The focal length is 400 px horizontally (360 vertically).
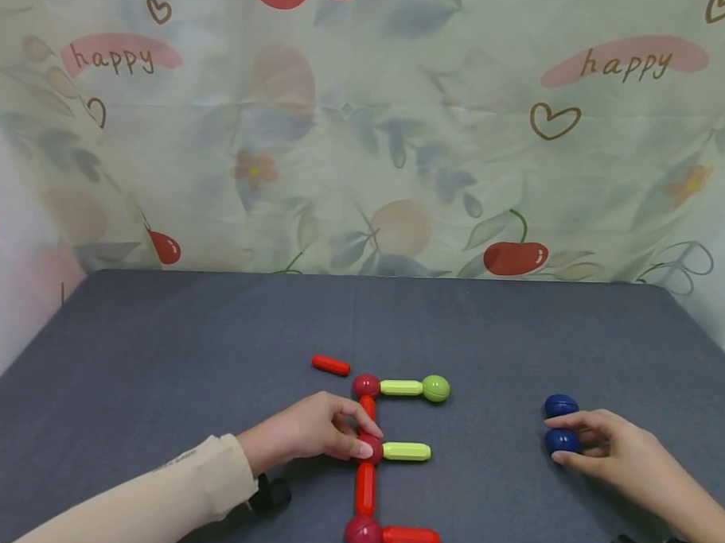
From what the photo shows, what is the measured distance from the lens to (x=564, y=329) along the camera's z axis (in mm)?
631

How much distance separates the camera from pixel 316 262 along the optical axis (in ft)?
2.35

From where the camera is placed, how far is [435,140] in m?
0.56

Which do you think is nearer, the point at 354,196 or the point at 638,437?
the point at 638,437

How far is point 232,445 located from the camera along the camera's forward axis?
1.102ft

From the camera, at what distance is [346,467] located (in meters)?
0.45

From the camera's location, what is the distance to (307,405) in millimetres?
397

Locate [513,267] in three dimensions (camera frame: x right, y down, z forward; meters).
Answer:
(0.254, -0.007, 0.701)

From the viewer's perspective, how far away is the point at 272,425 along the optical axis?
14.22 inches

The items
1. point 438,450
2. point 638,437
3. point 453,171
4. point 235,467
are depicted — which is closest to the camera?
point 235,467

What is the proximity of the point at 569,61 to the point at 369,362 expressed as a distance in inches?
18.31

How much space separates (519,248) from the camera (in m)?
0.67

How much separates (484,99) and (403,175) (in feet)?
0.50

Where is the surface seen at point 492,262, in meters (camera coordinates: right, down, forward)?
(0.217, -0.017, 0.690)

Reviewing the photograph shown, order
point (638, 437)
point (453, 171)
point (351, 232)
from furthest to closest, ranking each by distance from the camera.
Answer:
point (351, 232) → point (453, 171) → point (638, 437)

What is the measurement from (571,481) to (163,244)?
2.217 feet

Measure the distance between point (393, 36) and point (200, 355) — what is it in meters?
0.52

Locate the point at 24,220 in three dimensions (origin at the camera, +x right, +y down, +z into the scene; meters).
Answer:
(-0.487, -0.082, 0.525)

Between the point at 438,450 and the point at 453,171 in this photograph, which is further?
the point at 453,171

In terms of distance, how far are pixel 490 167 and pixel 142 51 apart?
48.3 cm

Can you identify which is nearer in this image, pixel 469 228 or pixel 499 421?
pixel 499 421

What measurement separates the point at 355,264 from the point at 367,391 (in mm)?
288

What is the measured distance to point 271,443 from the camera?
1.131 ft
